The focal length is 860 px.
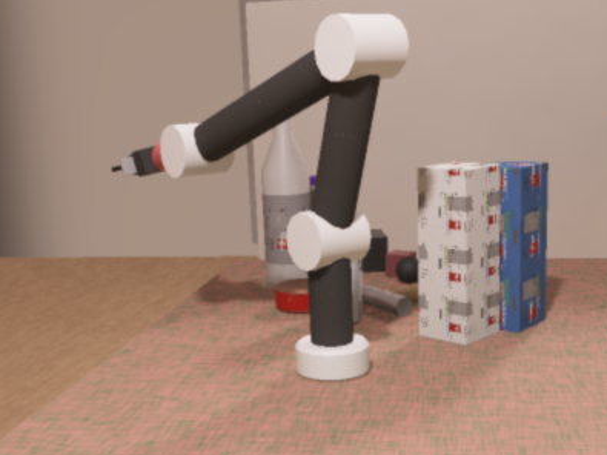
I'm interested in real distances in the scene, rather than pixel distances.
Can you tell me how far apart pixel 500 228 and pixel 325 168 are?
0.293 meters

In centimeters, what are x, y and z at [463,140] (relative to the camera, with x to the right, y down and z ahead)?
(31.9, -17.2, 172.8)

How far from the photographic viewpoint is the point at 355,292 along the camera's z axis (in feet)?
3.704

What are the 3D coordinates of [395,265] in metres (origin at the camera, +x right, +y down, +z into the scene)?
(0.151, 0.062, 1.406)

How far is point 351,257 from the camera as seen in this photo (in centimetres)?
92.1

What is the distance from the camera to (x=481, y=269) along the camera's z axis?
1.033 m

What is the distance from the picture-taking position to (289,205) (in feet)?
4.389

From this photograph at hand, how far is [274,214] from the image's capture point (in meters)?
1.345

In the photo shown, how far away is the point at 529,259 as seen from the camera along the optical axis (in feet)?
3.513

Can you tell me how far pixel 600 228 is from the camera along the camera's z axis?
1.706 m

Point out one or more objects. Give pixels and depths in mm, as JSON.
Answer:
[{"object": "box", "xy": [375, 252], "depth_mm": 1452}, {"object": "bottle", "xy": [283, 202], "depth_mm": 1337}]

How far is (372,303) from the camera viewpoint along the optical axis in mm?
1212
